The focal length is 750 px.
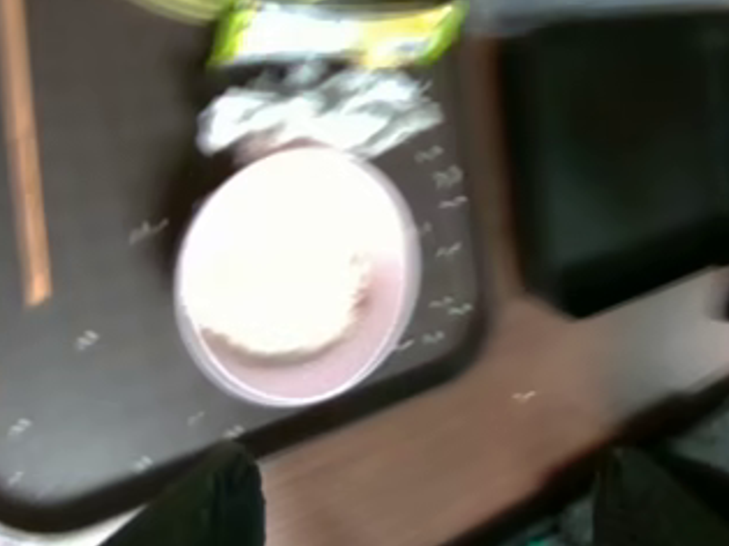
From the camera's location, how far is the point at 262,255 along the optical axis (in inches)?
15.23

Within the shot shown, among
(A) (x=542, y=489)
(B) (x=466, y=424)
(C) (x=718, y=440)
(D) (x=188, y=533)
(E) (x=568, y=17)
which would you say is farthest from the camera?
(C) (x=718, y=440)

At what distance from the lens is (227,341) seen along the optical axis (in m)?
0.377

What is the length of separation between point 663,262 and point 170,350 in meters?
0.369

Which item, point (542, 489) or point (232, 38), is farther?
point (542, 489)

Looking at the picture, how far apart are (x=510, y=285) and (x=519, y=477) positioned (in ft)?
0.435

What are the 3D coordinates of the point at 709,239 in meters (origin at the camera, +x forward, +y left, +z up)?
(0.580, -0.275, 0.027)

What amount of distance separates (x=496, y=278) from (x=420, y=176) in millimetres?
88

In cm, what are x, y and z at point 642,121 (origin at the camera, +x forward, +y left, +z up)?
(52.5, -20.1, 11.0)

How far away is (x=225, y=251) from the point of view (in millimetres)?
373

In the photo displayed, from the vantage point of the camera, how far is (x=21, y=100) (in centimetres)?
33.0

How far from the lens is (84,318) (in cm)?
35.6

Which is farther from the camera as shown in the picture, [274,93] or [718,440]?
[718,440]

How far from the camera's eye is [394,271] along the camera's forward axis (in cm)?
40.6

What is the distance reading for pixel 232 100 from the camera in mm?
338

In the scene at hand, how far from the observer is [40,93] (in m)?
0.333

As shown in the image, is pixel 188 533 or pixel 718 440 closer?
pixel 188 533

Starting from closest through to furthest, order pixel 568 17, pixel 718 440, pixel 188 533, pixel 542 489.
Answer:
pixel 188 533 → pixel 568 17 → pixel 542 489 → pixel 718 440

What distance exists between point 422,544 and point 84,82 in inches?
12.99

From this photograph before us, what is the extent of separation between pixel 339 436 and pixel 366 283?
0.091 meters

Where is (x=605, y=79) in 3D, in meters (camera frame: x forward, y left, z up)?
(0.500, -0.166, 0.133)

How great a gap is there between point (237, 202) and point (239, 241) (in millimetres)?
24

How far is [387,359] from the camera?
44.5 centimetres
